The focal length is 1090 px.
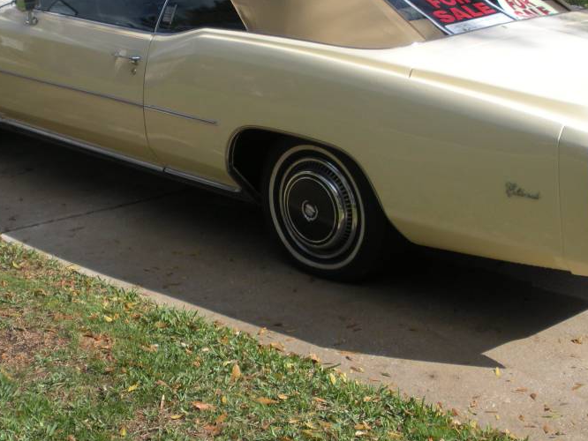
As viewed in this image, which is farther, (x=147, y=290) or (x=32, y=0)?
(x=32, y=0)

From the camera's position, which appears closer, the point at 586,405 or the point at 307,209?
the point at 586,405

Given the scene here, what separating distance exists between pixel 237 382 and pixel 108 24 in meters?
2.46

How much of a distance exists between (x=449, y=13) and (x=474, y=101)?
1.08 m

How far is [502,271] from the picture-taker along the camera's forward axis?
5.26 meters

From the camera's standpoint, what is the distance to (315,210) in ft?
16.1

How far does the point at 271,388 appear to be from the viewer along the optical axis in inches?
155

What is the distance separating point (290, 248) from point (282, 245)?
0.15ft

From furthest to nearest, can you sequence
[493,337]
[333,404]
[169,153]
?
[169,153] → [493,337] → [333,404]

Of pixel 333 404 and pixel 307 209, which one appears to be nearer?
pixel 333 404

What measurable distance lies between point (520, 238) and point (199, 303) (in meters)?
1.47

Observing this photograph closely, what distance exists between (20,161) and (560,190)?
4029 millimetres

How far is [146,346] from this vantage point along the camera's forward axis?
13.9ft

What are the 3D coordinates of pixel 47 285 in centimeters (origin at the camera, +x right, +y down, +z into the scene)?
(-109, 29, 485)

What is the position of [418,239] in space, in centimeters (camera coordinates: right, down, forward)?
(51, 8, 454)

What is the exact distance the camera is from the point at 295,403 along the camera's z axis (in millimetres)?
3820

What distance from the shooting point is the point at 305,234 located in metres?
5.02

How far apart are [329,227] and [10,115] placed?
2.43 m

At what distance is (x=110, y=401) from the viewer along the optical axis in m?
3.82

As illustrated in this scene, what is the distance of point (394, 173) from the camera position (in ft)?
14.6

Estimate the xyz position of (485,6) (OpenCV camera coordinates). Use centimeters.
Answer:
(94, -106, 535)

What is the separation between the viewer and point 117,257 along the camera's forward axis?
533 cm

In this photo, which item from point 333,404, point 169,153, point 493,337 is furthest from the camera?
point 169,153
